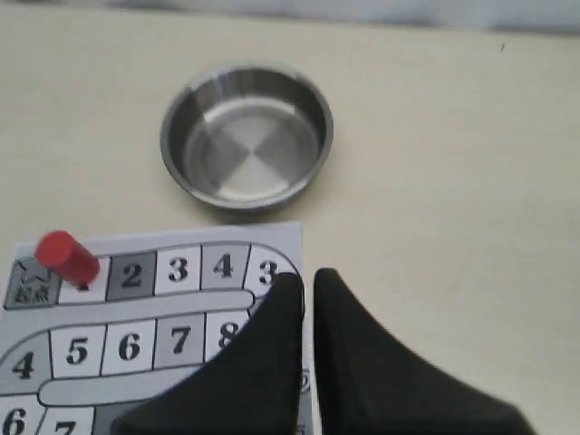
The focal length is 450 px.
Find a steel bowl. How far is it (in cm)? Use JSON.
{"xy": [173, 137], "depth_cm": 47.6}
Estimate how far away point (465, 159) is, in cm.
49.0
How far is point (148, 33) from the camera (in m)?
0.602
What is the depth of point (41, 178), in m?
0.501
